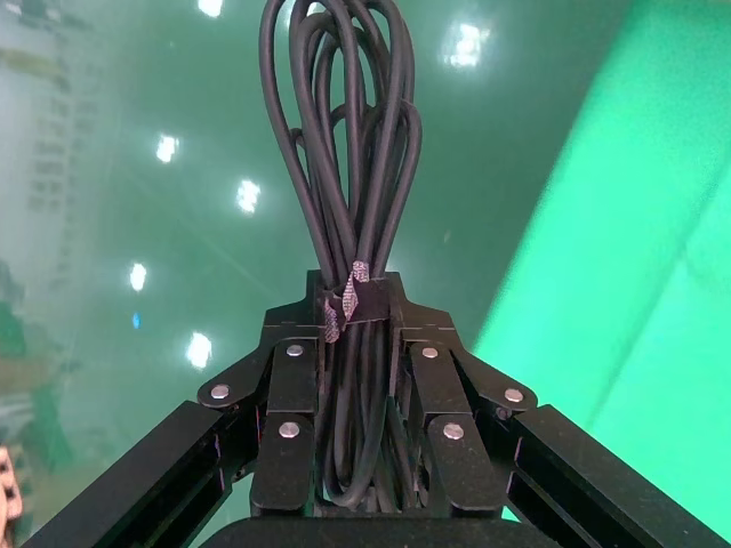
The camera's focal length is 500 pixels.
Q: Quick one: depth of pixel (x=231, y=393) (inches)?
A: Somewhere near 4.2in.
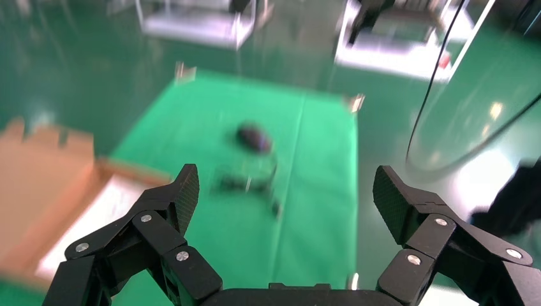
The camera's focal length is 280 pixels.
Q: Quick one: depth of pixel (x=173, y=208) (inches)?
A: Somewhere near 4.7in.
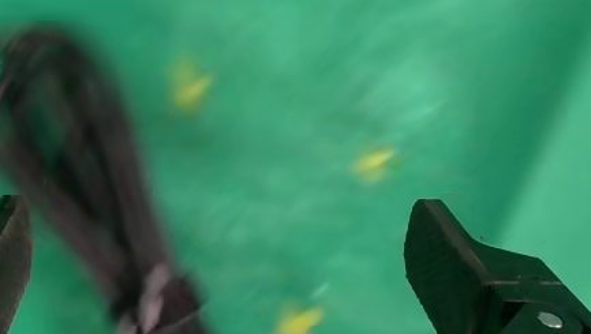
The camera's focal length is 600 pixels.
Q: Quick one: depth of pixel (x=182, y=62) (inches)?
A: Somewhere near 10.7in.
